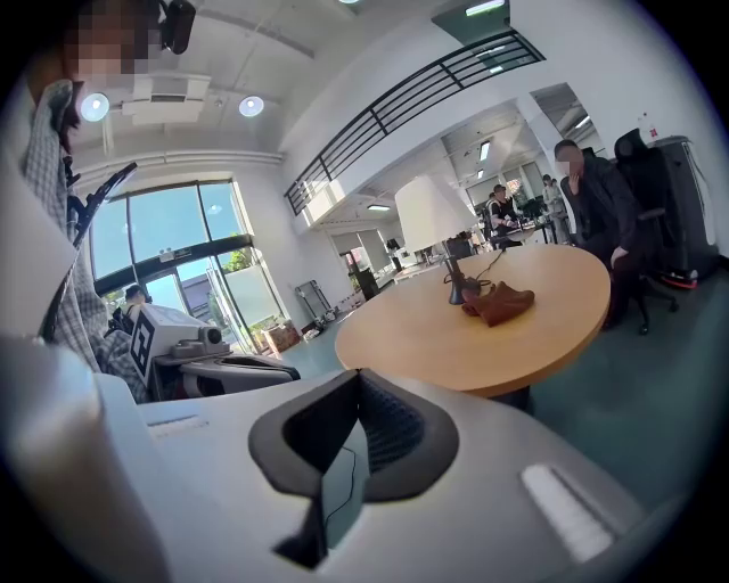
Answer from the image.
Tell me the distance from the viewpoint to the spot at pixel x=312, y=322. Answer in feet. 12.9
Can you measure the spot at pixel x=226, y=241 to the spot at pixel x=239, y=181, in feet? 5.0
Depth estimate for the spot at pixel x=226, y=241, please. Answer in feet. 9.8
